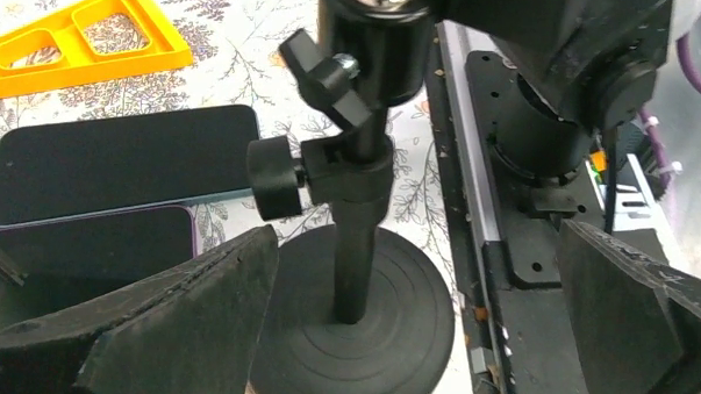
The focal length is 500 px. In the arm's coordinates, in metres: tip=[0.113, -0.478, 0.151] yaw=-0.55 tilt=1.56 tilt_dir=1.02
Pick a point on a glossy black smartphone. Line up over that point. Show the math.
Glossy black smartphone: at (80, 169)
Where the gripper would land: (383, 368)
Offset right in the image ≈ -0.184 m
Offset up in the image ≈ 0.105 m
Image right, in the arm's axes = (cos(yaw), sin(yaw)) = (cos(-0.55), sin(-0.55)) = (0.853, -0.523)
Image up, in the arm's axes = (-sin(yaw), cos(yaw)) = (0.523, 0.853)
Move = offset right · image right + offset up · image up = -0.184 · (0.853, -0.523) + 0.105 · (0.523, 0.853) = (-0.102, 0.186) m
Goal = tip + move = (0.113, -0.478) + (-0.102, 0.186) = (0.011, -0.292) m
Distance to move = √((-0.102)² + 0.186²) = 0.212 m
Lined up to begin with (within 0.02 m)? 0.212 ≥ 0.02, so no
